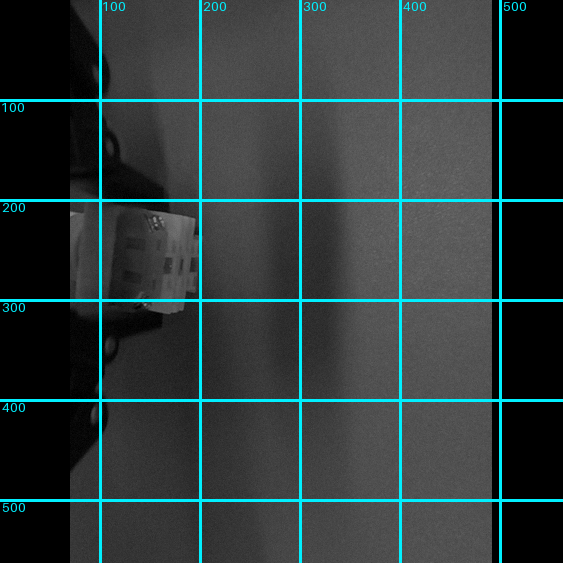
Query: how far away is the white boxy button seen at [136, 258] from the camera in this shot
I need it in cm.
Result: Around 12.7 cm.
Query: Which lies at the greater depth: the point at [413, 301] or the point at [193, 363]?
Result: The point at [193, 363].
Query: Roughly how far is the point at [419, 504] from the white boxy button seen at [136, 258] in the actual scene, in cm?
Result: Around 13.5 cm.
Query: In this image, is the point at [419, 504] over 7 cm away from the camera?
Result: Yes.
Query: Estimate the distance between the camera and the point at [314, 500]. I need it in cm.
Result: Around 14.7 cm.
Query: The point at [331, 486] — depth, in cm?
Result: Around 14.4 cm.
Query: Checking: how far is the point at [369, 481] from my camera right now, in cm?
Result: Around 14.0 cm.
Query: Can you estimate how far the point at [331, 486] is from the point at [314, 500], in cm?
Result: Around 1.0 cm.
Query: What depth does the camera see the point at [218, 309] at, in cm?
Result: Around 15.2 cm.
